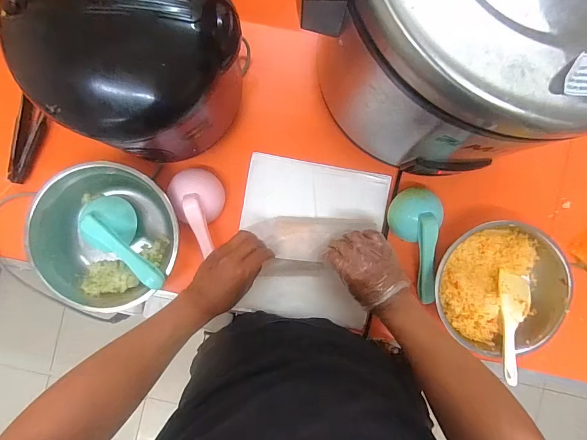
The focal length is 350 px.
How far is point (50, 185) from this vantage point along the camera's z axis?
0.552 metres

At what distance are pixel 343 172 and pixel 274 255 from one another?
19.9 centimetres

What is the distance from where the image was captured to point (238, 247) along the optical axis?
0.513 meters

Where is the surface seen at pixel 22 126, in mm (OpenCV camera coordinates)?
(-464, -160, 599)

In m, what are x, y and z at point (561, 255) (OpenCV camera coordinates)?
(0.441, 0.059, 0.576)

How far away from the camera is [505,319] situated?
0.593m

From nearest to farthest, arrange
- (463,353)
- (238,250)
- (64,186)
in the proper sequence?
(463,353) → (238,250) → (64,186)

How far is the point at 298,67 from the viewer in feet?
2.123

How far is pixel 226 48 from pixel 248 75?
0.222 meters

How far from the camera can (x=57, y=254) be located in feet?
1.941

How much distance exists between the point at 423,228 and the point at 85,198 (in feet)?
1.891

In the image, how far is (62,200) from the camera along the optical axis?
57.5cm

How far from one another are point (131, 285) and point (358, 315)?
40.3cm

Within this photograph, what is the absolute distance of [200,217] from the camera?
0.575 m

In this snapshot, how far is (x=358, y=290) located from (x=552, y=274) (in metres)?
0.346

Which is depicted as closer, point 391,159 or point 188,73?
point 188,73

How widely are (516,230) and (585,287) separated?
0.811 ft

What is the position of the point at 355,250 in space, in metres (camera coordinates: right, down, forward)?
(0.094, 0.046, 0.529)

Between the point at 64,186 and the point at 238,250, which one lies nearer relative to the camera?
the point at 238,250

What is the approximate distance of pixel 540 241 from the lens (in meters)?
0.586

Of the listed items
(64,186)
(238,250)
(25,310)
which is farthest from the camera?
(25,310)

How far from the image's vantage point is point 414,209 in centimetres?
58.4

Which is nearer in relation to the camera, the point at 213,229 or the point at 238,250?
the point at 238,250
